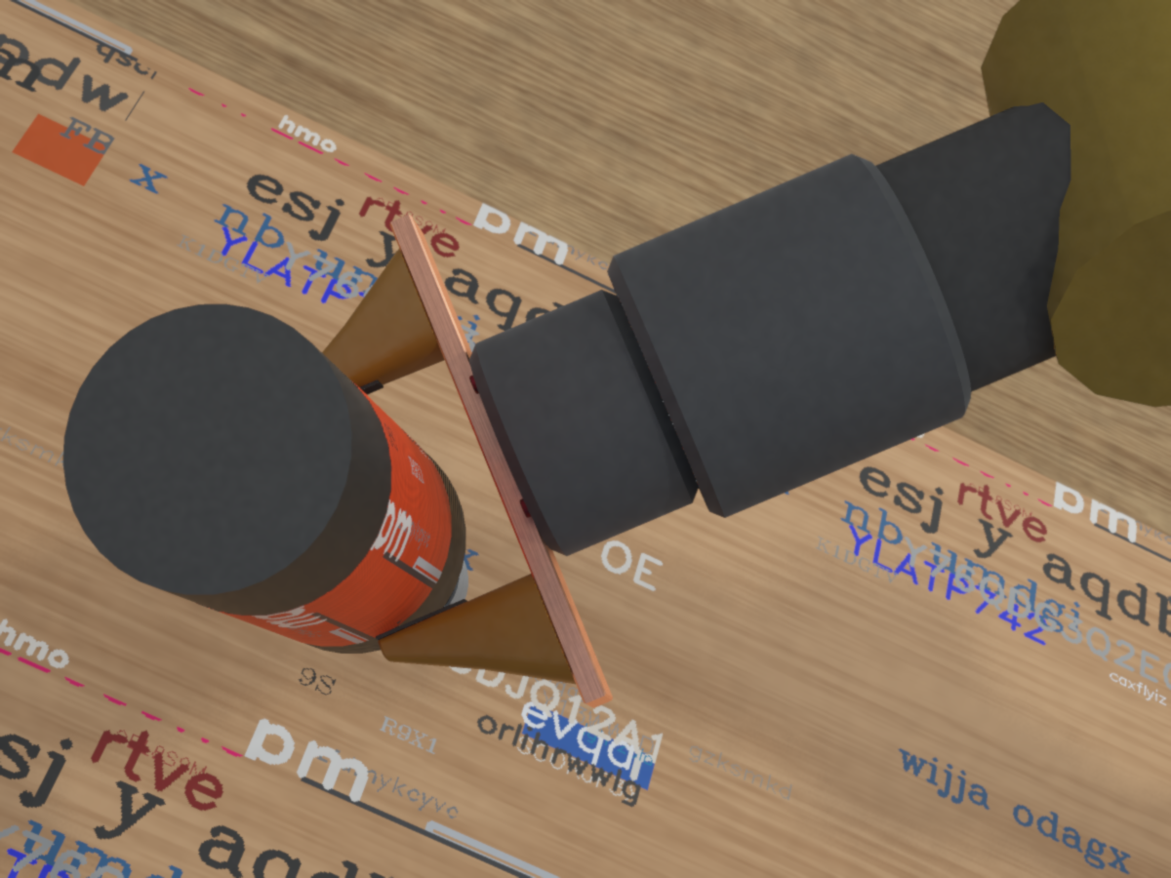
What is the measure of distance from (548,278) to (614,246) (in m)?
1.301

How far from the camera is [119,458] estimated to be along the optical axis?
0.434 m

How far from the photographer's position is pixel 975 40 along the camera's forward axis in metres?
2.801

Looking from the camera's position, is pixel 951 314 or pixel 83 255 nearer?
pixel 951 314

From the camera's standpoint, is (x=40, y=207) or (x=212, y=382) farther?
(x=40, y=207)

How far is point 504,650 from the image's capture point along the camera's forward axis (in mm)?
526

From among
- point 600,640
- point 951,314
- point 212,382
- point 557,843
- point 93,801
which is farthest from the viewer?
point 600,640

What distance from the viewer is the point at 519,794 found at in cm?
82.9

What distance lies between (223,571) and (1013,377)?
2.076m

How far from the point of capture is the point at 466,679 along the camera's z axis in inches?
33.53

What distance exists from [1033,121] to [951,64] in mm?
2290

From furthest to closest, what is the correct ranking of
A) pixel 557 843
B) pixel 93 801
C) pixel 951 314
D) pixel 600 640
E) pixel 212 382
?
pixel 600 640 → pixel 557 843 → pixel 93 801 → pixel 951 314 → pixel 212 382

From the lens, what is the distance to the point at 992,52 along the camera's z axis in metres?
0.555

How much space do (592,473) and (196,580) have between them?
0.397ft

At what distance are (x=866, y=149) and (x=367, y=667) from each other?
1.837m

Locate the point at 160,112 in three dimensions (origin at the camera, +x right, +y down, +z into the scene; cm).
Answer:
(-19.3, -14.8, 97.2)

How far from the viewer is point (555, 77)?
2428mm

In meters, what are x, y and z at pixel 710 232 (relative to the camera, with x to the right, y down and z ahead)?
(0.031, -0.050, 0.522)

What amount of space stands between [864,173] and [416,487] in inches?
5.23

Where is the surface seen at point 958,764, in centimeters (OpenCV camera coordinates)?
(16.1, 14.1, 92.4)

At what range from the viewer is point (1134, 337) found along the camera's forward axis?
52.0cm

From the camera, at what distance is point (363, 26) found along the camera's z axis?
7.721ft
